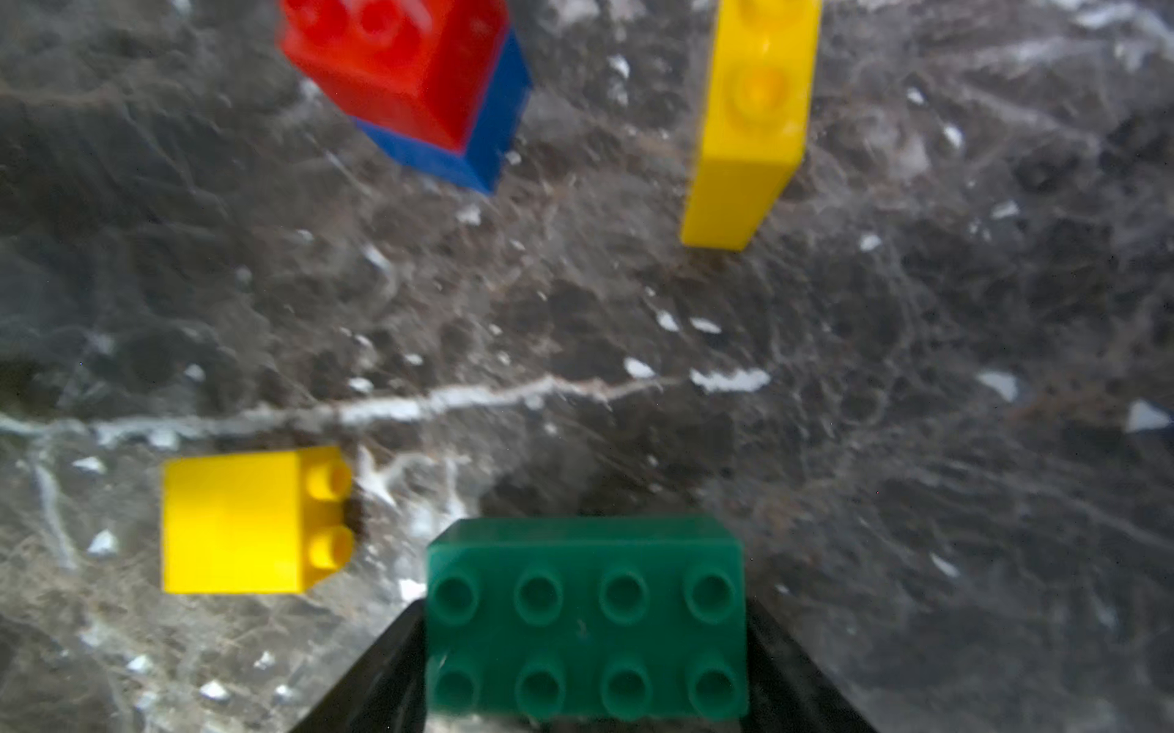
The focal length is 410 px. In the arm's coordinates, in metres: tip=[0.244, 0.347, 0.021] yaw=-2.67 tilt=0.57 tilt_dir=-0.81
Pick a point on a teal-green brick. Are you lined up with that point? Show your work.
Teal-green brick: pixel (584, 617)
Going straight down, the gripper lands at: (583, 611)
Gap right in the picture ~ 0.004 m
Gap up in the picture ~ 0.007 m
Picture right, in the arm's axes = (cos(yaw), sin(yaw)) = (cos(-2.67), sin(-2.67)) = (-0.891, -0.454)
Picture up, in the arm's axes = (-sin(yaw), cos(yaw)) = (0.454, -0.891)
Move = gap right * picture right + gap up * picture up = 0.004 * (-0.891, -0.454) + 0.007 * (0.454, -0.891) = (0.000, -0.008) m
Target = tip + move = (0.244, 0.347) + (0.000, -0.008) = (0.244, 0.339) m
Distance to move = sqrt(0.000**2 + (-0.008)**2) = 0.008 m
Lined up (within 0.02 m)? 0.008 < 0.02, so yes
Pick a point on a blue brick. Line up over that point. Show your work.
Blue brick: pixel (471, 169)
Going straight down, the gripper lands at: (583, 611)
Gap right in the picture ~ -0.026 m
Gap up in the picture ~ 0.097 m
Picture right, in the arm's axes = (cos(yaw), sin(yaw)) = (cos(-2.67), sin(-2.67)) = (-0.891, -0.454)
Picture up, in the arm's axes = (-sin(yaw), cos(yaw)) = (0.454, -0.891)
Move = gap right * picture right + gap up * picture up = -0.026 * (-0.891, -0.454) + 0.097 * (0.454, -0.891) = (0.067, -0.075) m
Target = tip + move = (0.244, 0.347) + (0.067, -0.075) = (0.311, 0.272) m
Distance to move = sqrt(0.067**2 + (-0.075)**2) = 0.101 m
Already lined up (within 0.02 m)? 0.101 >= 0.02, so no
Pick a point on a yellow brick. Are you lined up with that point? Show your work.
Yellow brick: pixel (768, 32)
Going straight down, the gripper lands at: (583, 611)
Gap right in the picture ~ 0.035 m
Gap up in the picture ~ 0.099 m
Picture right, in the arm's axes = (cos(yaw), sin(yaw)) = (cos(-2.67), sin(-2.67)) = (-0.891, -0.454)
Picture up, in the arm's axes = (-sin(yaw), cos(yaw)) = (0.454, -0.891)
Move = gap right * picture right + gap up * picture up = 0.035 * (-0.891, -0.454) + 0.099 * (0.454, -0.891) = (0.014, -0.104) m
Target = tip + move = (0.244, 0.347) + (0.014, -0.104) = (0.258, 0.243) m
Distance to move = sqrt(0.014**2 + (-0.104)**2) = 0.105 m
Lined up (within 0.02 m)? 0.105 >= 0.02, so no
